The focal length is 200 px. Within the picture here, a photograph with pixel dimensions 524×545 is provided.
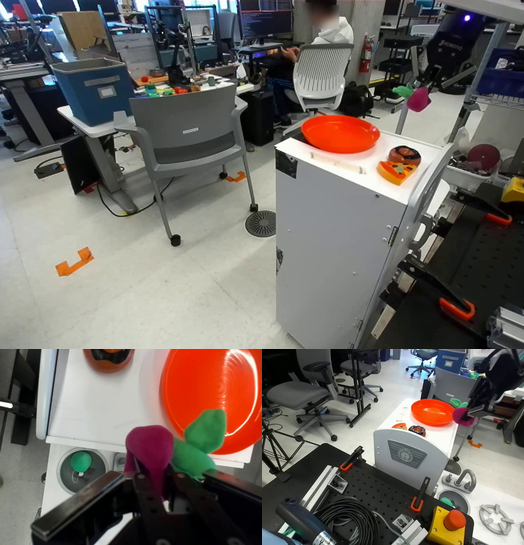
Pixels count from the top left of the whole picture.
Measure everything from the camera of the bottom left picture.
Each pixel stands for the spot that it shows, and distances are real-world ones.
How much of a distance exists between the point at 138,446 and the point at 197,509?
2.58 inches

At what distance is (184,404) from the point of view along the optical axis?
276mm

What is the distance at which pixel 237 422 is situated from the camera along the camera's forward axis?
12.09 inches

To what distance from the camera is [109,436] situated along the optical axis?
0.837 ft

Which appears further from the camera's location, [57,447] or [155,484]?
[57,447]

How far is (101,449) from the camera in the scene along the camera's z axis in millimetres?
253

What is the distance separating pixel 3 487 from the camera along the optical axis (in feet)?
3.162

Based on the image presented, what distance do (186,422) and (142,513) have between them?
214mm

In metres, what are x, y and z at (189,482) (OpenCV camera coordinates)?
(0.035, 0.022, 0.123)

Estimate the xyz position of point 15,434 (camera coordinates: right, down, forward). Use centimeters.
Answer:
(-55.3, -5.8, 92.0)

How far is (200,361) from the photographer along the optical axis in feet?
0.898

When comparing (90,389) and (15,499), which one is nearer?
(90,389)

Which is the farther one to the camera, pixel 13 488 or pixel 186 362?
pixel 13 488

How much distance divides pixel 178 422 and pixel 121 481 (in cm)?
17.7

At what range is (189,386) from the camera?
27.5 centimetres

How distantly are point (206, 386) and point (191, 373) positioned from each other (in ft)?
0.097

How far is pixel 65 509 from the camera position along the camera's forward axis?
0.309ft
